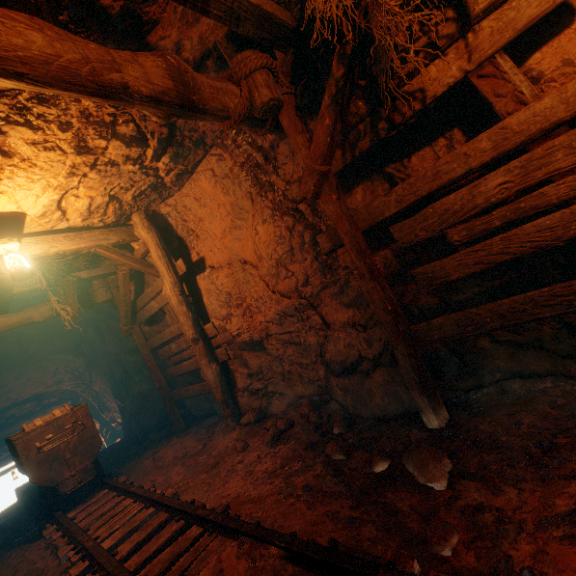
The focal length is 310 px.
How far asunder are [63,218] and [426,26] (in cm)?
538

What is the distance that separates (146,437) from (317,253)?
7575mm

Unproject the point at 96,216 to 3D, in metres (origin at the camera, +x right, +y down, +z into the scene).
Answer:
(-3.21, -1.20, 5.24)

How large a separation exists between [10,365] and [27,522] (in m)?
5.85

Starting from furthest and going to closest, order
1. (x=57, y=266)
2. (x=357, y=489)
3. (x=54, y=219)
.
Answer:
1. (x=57, y=266)
2. (x=54, y=219)
3. (x=357, y=489)

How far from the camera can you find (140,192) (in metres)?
5.27

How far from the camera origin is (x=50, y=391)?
42.6 ft

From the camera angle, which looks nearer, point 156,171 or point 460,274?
point 460,274

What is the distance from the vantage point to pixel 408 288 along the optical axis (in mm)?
3623

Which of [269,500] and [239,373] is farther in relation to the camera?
[239,373]

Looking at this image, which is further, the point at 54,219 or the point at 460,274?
the point at 54,219

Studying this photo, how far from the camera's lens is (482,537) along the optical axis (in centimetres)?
189

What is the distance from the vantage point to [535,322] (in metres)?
2.99

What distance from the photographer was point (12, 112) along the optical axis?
2758 millimetres

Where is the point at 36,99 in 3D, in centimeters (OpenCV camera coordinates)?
(-218, -163, 273)

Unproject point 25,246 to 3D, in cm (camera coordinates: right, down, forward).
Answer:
(-393, -62, 469)

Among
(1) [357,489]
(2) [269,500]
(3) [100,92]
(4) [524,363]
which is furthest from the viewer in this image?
(4) [524,363]

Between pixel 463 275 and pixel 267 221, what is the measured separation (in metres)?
2.78

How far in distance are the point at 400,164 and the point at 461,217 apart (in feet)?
3.19

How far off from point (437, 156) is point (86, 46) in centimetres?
298

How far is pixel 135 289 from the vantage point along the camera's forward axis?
24.9 ft

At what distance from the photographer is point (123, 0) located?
2.50 metres

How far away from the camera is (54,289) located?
795 centimetres
